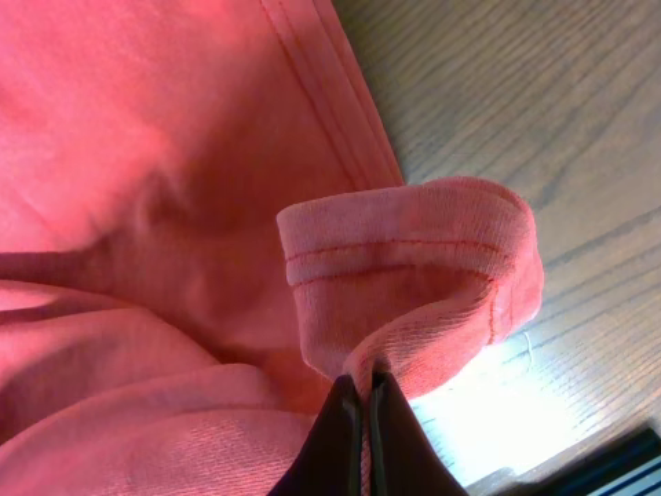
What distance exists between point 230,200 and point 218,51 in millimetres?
64

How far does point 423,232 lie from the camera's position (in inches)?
4.71

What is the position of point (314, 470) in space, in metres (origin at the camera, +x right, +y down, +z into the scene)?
(-0.002, 0.029, 0.058)

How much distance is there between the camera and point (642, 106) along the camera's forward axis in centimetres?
21.1

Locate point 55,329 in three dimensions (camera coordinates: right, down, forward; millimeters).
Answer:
(-129, 39, 219)

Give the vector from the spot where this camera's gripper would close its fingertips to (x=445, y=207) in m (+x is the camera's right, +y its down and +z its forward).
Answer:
(0.024, -0.045, 0.023)

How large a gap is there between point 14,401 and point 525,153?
0.29 meters

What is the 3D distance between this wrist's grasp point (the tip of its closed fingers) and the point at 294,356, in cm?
14.7

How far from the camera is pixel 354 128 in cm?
20.4

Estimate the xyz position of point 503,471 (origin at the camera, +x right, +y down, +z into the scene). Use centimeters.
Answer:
(12.4, 16.0, 31.0)

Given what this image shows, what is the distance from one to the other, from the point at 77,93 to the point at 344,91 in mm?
110

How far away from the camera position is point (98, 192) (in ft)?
0.68

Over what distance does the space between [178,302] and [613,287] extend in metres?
0.24

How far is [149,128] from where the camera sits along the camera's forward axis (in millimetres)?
197

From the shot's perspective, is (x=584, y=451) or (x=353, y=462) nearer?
(x=353, y=462)

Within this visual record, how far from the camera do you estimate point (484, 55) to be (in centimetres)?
19.6

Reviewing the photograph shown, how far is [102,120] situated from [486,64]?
0.556 feet

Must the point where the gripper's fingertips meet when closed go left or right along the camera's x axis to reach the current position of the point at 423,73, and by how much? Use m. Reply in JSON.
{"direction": "right", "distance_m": 0.035}

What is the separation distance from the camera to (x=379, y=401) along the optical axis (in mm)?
78

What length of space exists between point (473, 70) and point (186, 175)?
139 millimetres

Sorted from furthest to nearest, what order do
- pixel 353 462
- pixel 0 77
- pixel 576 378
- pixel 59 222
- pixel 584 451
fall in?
pixel 584 451 → pixel 576 378 → pixel 59 222 → pixel 0 77 → pixel 353 462

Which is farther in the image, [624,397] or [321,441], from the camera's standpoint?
[624,397]

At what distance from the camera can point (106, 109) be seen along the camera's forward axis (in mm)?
192

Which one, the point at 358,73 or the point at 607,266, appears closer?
the point at 358,73

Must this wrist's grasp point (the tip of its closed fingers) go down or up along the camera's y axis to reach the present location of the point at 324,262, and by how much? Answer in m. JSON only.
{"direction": "up", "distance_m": 0.030}

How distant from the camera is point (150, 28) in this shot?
18.1cm

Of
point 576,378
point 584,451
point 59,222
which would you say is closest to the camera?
point 59,222
